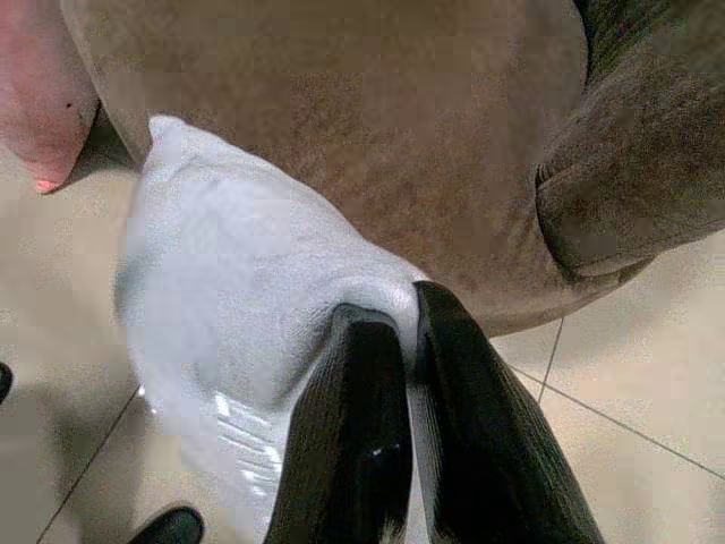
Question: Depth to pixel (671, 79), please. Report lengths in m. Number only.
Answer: 0.286

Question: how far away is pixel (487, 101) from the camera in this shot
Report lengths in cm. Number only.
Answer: 41.5

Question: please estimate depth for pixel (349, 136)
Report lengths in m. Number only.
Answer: 0.365

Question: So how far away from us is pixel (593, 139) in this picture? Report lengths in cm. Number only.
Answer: 33.8

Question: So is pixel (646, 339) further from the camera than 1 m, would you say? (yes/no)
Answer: no

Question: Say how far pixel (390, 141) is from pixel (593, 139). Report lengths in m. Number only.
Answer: 0.150

